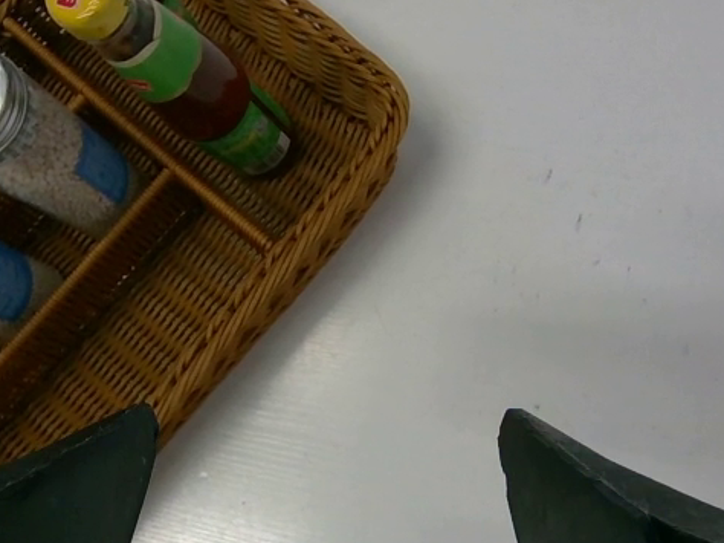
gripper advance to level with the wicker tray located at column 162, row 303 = 20 cm
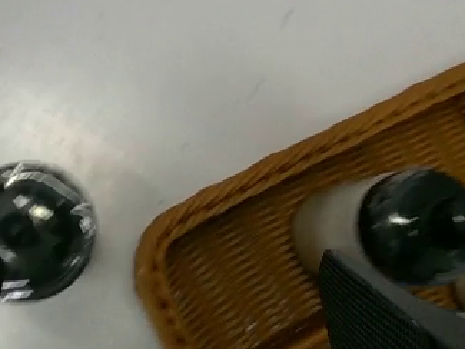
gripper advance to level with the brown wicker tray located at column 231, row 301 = 9 cm
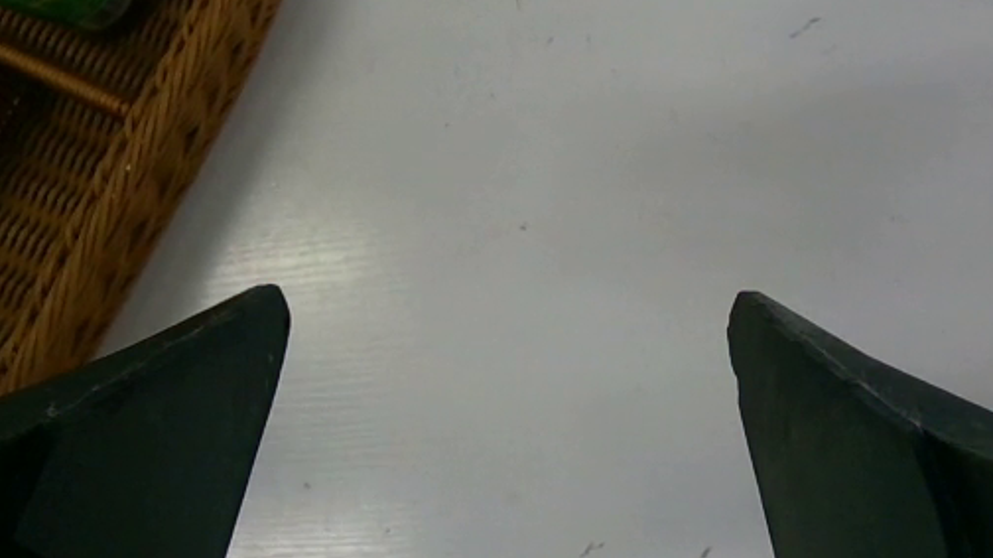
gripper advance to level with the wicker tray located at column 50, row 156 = 19 cm
